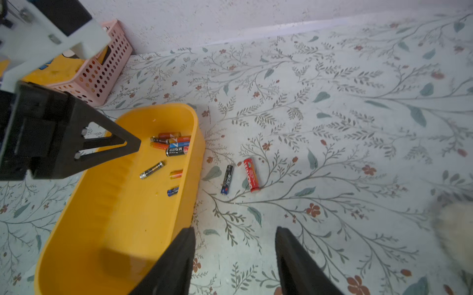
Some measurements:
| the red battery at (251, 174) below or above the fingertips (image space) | above |
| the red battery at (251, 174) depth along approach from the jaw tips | 5 in |
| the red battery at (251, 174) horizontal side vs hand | right |
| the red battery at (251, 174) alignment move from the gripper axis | right: 1 in; down: 2 in |
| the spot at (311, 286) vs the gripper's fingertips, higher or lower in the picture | lower |
